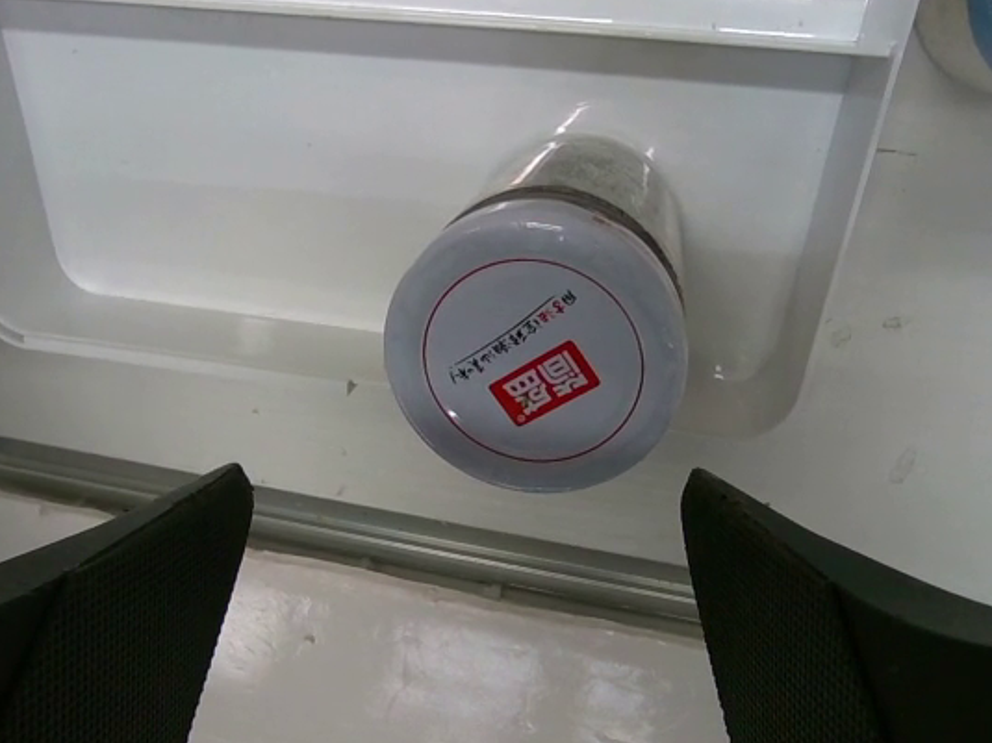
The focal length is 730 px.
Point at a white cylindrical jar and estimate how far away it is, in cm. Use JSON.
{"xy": [538, 349], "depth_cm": 14.1}
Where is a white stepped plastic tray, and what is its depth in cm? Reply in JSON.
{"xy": [195, 154], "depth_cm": 23.9}
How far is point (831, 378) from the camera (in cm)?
23.2
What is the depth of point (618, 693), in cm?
31.0
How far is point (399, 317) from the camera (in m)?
0.144
